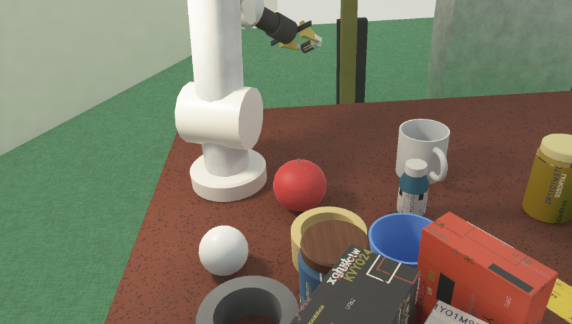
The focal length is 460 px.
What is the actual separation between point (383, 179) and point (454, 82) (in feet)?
5.700

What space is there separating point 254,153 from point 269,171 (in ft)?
0.141

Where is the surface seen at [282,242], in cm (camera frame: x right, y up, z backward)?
(-0.5, -11.8, -66.8)

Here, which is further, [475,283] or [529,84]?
[529,84]

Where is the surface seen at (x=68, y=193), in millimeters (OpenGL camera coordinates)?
(-1129, -163, -2368)

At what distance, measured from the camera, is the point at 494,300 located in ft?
1.130

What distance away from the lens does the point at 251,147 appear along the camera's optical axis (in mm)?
741

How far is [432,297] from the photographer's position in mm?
402

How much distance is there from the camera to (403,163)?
2.533ft

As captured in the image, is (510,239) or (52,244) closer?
(510,239)

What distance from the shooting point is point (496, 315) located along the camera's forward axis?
34.9 centimetres

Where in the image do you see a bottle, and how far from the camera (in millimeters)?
(413, 188), 650 millimeters

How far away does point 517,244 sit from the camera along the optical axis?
0.640 meters

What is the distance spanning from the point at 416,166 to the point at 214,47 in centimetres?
33.7

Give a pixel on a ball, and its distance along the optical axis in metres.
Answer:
(223, 250), 0.579 metres

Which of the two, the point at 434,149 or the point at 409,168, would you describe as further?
the point at 434,149

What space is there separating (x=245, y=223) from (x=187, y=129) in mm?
173

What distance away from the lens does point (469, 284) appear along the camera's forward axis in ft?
1.182

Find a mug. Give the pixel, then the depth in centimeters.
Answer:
(423,148), 73.6 centimeters

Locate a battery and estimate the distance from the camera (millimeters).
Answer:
[309, 46], 1162 millimeters

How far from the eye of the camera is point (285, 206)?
0.710 m
